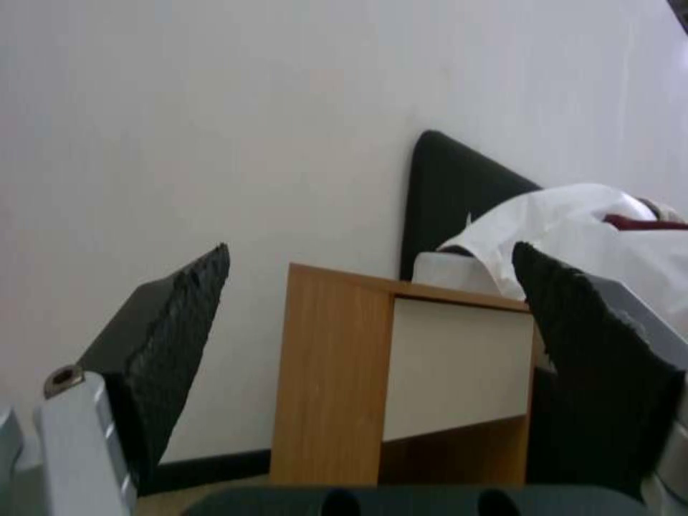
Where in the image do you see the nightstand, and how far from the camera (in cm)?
[402,372], 50.6 cm

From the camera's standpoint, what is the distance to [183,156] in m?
0.817

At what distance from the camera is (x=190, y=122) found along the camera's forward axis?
0.822m

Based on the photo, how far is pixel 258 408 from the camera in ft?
3.088

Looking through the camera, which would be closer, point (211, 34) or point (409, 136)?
point (211, 34)

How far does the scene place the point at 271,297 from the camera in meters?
0.949

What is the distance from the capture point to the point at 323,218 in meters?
1.024

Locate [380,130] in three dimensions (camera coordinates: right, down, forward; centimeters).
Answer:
(11.2, -30.4, 111.3)

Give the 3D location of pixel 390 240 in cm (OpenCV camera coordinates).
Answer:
(15.2, -4.3, 116.5)

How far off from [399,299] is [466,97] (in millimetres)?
1031

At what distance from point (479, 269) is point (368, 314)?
16.00 inches

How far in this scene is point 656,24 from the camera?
2.215 metres

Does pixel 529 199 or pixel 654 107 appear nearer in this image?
pixel 529 199

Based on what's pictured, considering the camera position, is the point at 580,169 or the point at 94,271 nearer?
the point at 94,271

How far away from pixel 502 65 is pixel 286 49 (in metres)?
0.942

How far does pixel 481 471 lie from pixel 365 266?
534 millimetres

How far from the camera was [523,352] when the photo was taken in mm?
697

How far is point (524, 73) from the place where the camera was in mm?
1492
